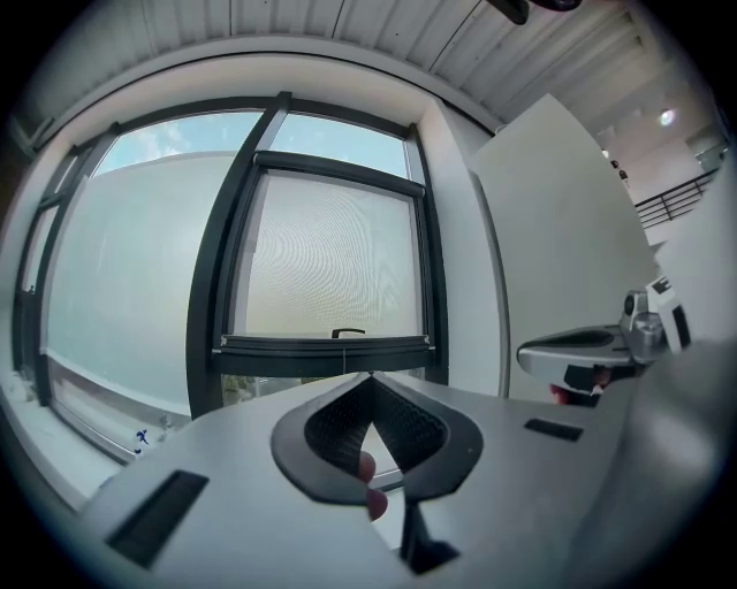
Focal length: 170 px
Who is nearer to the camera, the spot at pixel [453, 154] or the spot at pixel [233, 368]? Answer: spot at pixel [233, 368]
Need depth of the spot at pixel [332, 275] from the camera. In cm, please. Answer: 70.6
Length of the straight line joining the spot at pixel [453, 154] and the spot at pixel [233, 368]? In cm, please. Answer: 129.0
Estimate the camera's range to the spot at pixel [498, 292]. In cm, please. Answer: 50.0
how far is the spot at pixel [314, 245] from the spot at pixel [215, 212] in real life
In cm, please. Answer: 40.6
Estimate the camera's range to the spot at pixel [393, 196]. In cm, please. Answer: 86.1
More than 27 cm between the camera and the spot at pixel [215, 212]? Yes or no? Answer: yes
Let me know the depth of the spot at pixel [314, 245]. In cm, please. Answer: 70.0
